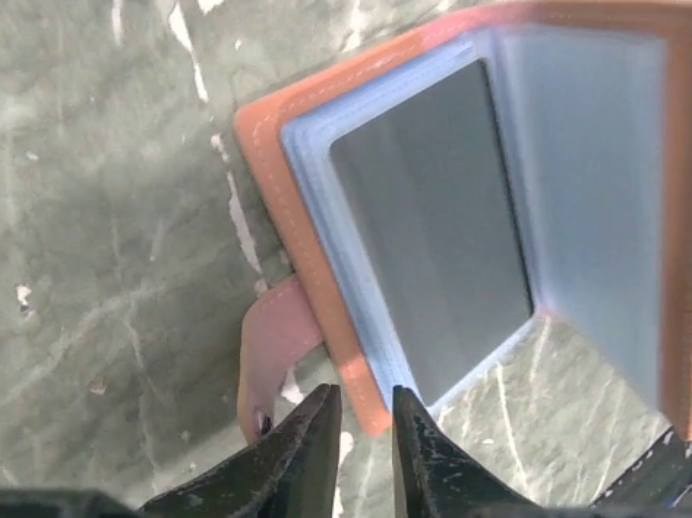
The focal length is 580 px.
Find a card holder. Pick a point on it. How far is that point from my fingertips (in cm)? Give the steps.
Where the fingertips would meet: pixel (392, 402), depth ≈ 14.9 cm
Card holder: pixel (517, 161), depth ≈ 16.4 cm
Ahead = object depth - fingertip depth = 16.4 - 14.9 = 1.5 cm
Right of the fingertips ≈ 3.6 cm
Down from the fingertips ≈ -6.7 cm
Distance = √(ahead² + right² + down²) = √(1.5² + 3.6² + (-6.7)²) = 7.8 cm
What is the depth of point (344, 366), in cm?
16.2
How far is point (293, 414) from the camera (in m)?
0.119
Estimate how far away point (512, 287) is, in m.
0.181
